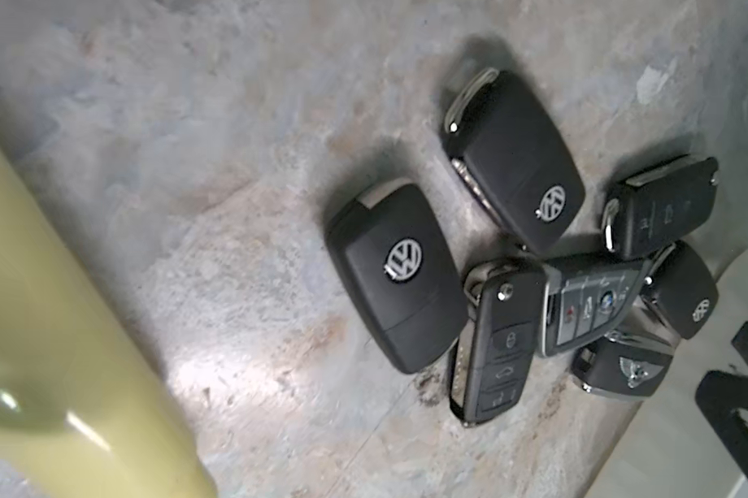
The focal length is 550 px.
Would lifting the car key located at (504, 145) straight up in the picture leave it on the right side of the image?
yes

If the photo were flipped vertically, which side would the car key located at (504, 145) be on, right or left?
right

